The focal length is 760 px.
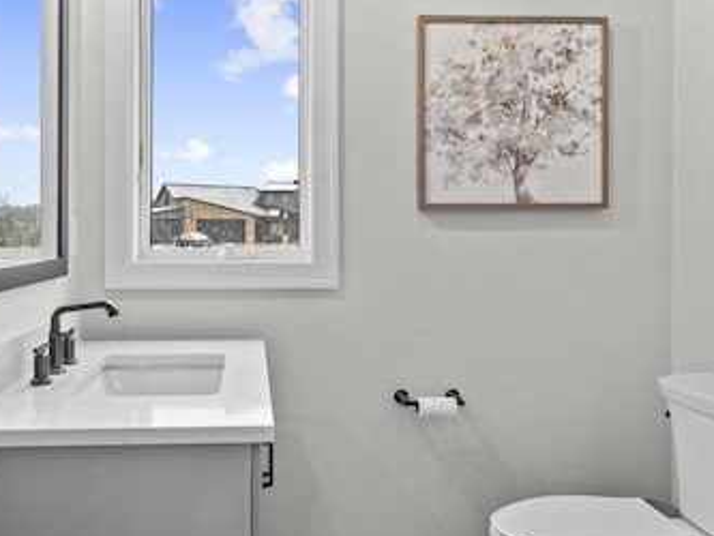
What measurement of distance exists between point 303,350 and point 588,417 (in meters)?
0.91

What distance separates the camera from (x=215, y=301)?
227 cm

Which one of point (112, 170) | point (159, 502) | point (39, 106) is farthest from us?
point (112, 170)

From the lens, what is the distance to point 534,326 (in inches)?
95.6

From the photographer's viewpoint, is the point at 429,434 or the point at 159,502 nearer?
the point at 159,502

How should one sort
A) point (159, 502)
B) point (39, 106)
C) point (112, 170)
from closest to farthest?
point (159, 502), point (39, 106), point (112, 170)

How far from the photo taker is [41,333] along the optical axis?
1.86 m

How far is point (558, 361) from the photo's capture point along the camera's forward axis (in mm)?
2445

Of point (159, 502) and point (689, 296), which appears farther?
point (689, 296)

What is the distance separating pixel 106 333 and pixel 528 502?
4.12 ft

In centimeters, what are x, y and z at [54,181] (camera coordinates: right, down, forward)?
(-80, -23, 194)

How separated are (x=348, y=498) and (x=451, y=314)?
638 millimetres

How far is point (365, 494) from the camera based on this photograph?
2353 millimetres

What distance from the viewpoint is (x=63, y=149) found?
2.00 metres

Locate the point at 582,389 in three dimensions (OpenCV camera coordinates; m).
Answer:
(0.68, 0.37, 2.46)

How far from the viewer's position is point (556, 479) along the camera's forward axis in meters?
2.45

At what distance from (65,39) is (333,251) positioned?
0.97m

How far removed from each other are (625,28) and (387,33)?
2.44ft

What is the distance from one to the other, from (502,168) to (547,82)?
30 centimetres

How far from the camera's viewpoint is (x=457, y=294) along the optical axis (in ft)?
7.81

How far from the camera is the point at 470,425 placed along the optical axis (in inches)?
94.7

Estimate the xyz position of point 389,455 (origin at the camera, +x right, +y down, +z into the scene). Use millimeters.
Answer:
(90, 566, 2363)
